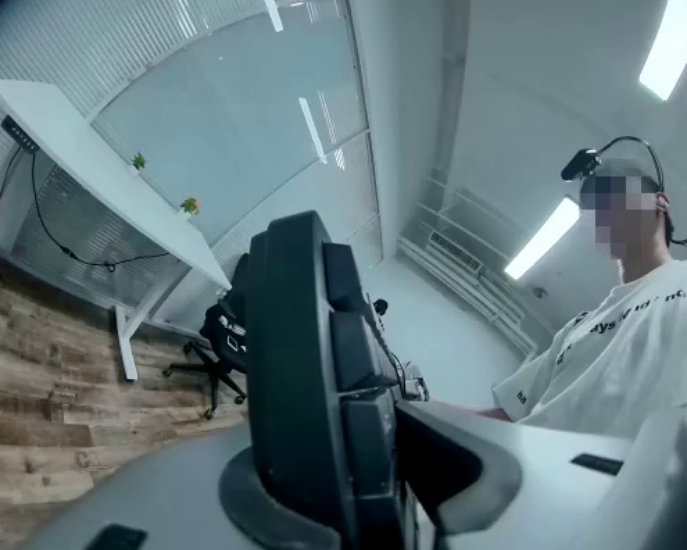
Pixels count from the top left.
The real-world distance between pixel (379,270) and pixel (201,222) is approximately 259.2 cm.
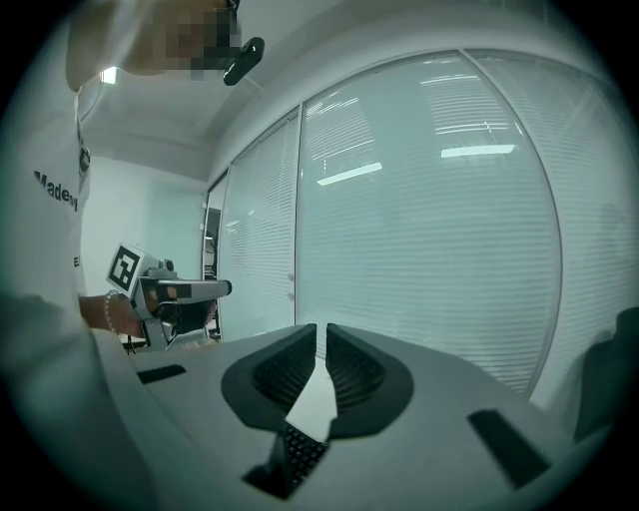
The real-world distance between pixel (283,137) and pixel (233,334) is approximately 165.6 cm.
